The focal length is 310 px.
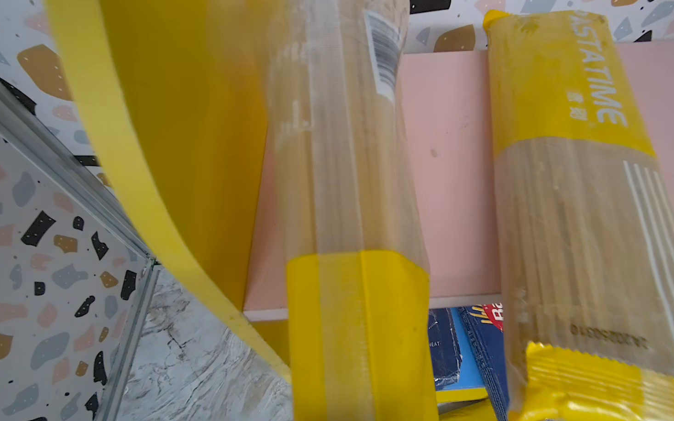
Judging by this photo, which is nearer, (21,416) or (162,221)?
(162,221)

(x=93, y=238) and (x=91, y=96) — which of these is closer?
(x=91, y=96)

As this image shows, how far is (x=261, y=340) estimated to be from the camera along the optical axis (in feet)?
0.582

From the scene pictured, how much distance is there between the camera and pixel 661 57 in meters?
0.227

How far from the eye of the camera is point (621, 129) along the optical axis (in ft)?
0.501

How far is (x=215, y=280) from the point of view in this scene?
127 millimetres

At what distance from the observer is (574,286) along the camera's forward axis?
0.348 ft

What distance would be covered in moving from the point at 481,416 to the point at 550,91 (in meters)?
0.428

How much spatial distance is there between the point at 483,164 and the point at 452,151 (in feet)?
0.065

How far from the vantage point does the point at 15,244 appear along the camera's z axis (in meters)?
0.461

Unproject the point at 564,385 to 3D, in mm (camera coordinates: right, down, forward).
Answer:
(74, 53, 88)

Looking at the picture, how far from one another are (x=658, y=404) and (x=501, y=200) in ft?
0.295

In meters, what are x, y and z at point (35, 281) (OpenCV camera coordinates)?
(-0.430, 0.098, 0.477)

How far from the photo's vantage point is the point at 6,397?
418 mm

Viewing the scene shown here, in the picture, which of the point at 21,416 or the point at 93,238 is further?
the point at 93,238

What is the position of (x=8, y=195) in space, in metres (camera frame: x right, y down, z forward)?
(-0.437, -0.015, 0.463)

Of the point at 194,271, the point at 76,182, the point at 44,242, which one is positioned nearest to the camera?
the point at 194,271

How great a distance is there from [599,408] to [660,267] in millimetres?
63

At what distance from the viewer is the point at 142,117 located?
0.314ft

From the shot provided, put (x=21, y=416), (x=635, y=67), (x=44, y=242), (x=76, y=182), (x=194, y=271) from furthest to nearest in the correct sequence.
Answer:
(x=76, y=182) > (x=44, y=242) > (x=21, y=416) > (x=635, y=67) > (x=194, y=271)

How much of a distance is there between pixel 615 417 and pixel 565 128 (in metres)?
0.126

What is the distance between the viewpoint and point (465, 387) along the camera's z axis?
33.4 centimetres

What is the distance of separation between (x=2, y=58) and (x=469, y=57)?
0.522m
